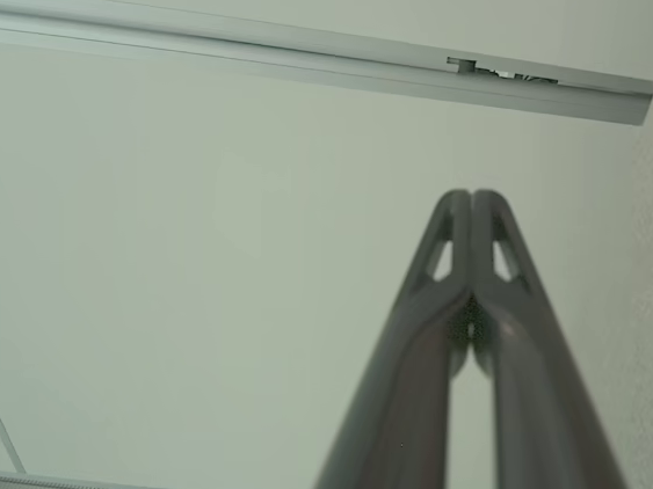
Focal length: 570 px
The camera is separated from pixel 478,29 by 62.7 cm.
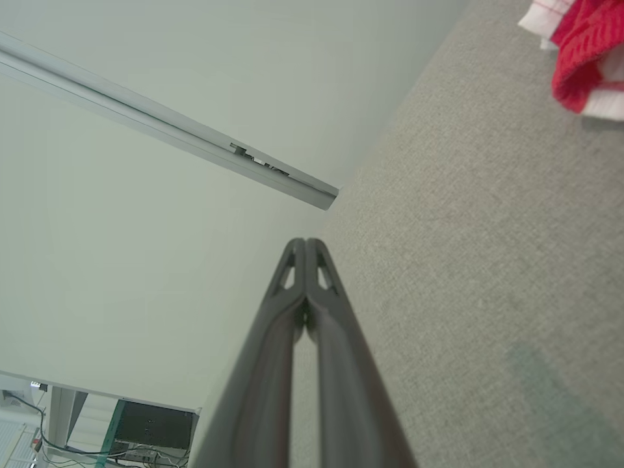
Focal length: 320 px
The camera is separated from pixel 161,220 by 74.3 cm.
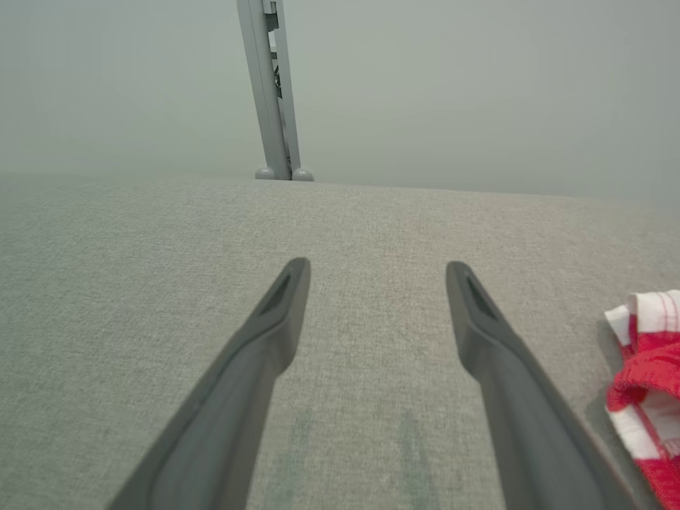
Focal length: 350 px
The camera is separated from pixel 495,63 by 49.4 cm.
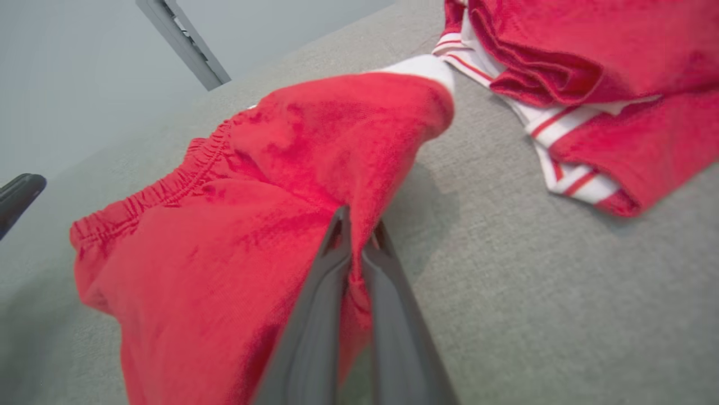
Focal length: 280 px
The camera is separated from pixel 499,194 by 11.6 cm.
